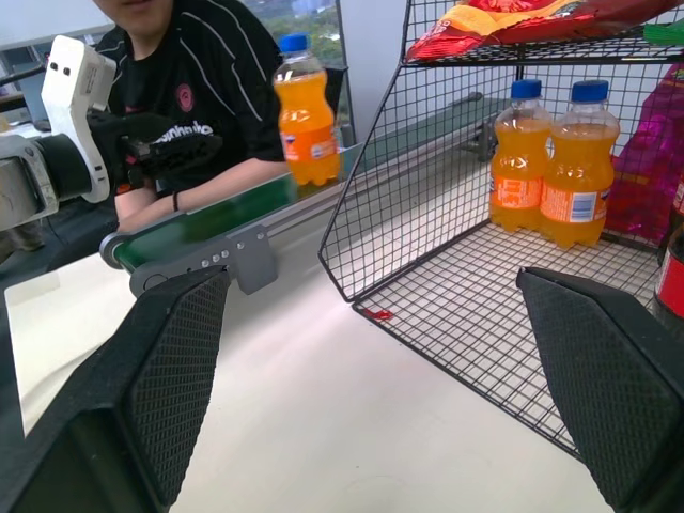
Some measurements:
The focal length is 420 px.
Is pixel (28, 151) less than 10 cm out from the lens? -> no
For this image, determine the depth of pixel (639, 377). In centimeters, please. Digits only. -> 6.2
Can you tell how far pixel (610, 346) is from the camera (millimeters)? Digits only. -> 68
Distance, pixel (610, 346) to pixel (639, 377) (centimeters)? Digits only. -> 0.7
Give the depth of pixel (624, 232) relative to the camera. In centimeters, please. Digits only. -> 44.3
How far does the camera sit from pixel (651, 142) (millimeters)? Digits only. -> 422
